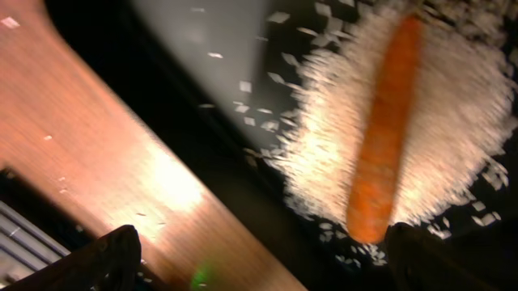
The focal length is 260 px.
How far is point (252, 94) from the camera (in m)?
0.153
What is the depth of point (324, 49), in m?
0.138
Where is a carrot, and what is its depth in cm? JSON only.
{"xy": [384, 138], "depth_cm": 13.3}
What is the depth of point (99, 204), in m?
0.209
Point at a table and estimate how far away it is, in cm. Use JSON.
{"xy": [105, 138], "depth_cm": 18.2}
